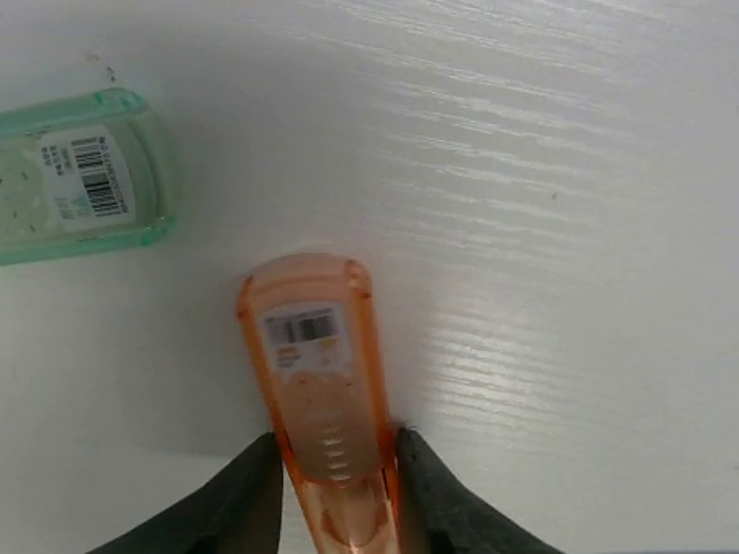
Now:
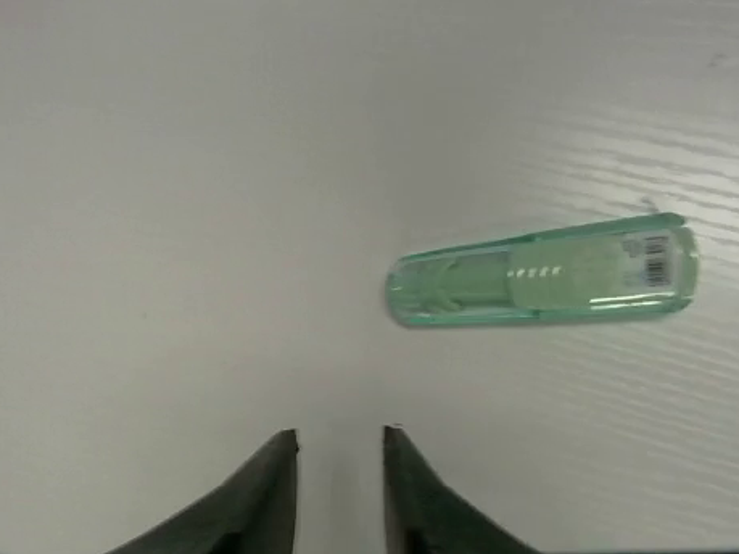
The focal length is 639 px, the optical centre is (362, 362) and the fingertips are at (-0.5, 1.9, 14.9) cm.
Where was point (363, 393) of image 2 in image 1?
out of view
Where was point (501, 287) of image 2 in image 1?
out of view
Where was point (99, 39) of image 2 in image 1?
out of view
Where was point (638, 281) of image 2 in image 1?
[80, 210]
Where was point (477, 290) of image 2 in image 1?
out of view
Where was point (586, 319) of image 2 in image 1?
[39, 258]
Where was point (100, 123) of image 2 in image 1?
out of view
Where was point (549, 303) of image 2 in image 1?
out of view
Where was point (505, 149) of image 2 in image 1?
out of view
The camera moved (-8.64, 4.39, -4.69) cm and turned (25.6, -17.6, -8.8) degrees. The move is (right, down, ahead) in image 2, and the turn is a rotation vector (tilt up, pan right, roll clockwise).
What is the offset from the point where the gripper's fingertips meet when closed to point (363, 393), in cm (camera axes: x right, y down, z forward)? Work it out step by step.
In image 1: out of view, so can't triangulate
Depth ≈ 20.6 cm
Right of the camera = (x - centre x) × depth / focal length = (363 - 362) × 20.6 / 639 = 0.0 cm
Down from the camera = (y - centre y) × depth / focal length = (393 - 362) × 20.6 / 639 = 1.0 cm
From the fingertips = (right, down, depth) - fingertips = (0.0, 1.0, 20.6) - (-0.5, 1.9, 14.9) = (0.5, -0.9, 5.7) cm
If I closed now, would that point be between the fingertips? no
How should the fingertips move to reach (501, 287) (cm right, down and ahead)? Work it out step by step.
In image 1: out of view, so can't triangulate
Depth ≈ 18.1 cm
Right of the camera = (x - centre x) × depth / focal length = (501 - 362) × 18.1 / 639 = 3.9 cm
Down from the camera = (y - centre y) × depth / focal length = (287 - 362) × 18.1 / 639 = -2.1 cm
From the fingertips = (right, down, depth) - fingertips = (3.9, -2.1, 18.1) - (-0.5, 1.9, 14.9) = (4.4, -4.0, 3.2) cm
If I closed now, would that point be between the fingertips? no
